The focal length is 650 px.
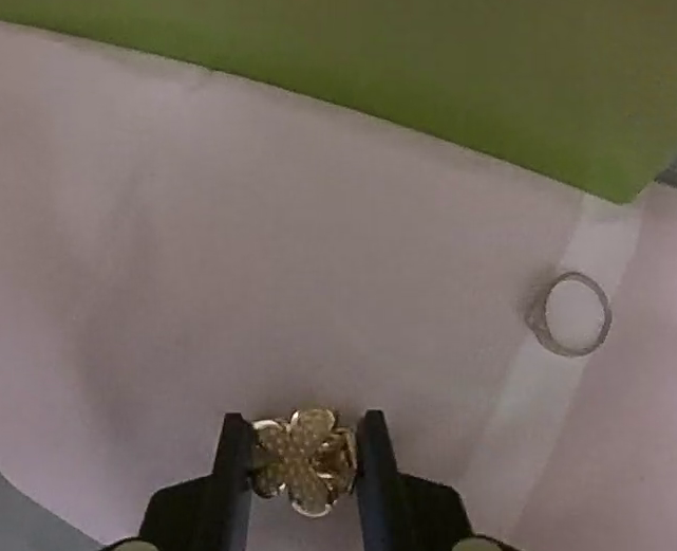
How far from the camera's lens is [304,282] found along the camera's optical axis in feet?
0.45

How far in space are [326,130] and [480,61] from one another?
0.04m

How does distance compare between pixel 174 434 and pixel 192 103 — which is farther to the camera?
pixel 192 103

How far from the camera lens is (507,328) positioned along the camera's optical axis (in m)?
0.13

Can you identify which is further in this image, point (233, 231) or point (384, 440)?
point (233, 231)

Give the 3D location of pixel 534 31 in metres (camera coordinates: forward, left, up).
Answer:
(0.102, -0.034, 0.041)

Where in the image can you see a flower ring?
(307,459)

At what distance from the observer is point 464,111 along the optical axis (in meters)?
0.13

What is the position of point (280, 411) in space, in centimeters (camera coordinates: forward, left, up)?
(12.8, 1.2, -2.7)

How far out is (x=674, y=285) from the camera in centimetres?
13.7

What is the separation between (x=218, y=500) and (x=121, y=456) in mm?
46

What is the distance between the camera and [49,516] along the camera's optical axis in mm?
120

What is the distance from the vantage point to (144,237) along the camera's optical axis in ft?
0.45

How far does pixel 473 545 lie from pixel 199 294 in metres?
0.08

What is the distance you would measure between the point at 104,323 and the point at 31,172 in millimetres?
43

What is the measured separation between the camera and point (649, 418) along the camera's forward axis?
0.423 feet

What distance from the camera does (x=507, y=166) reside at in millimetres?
145
